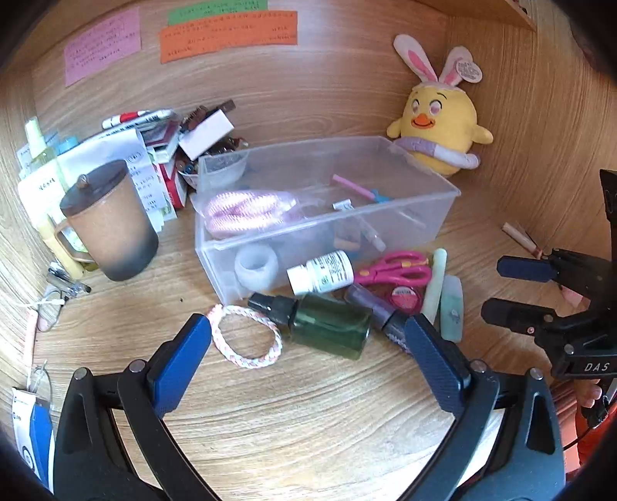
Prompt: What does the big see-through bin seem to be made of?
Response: Clear plastic

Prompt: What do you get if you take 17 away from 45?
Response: 28

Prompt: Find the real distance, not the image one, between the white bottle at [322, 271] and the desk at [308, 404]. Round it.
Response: The segment joining the white bottle at [322, 271] and the desk at [308, 404] has a length of 0.10 meters.

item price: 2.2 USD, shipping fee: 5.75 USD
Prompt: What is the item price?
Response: The item price is 2.2 USD.

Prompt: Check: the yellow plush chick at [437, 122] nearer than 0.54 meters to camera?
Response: yes

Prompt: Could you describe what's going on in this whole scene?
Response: Robot gripper arms reach over a wooden surface scattered with small items such as bottles, pink scissors and a braided loop. Behind them sits a clear bin holding a few things, with a yellow plush toy with bunny ears to its right and a mug on the left. Handwritten colored notes are stuck to the wooden wall at the back.

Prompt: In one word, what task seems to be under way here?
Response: Tidying

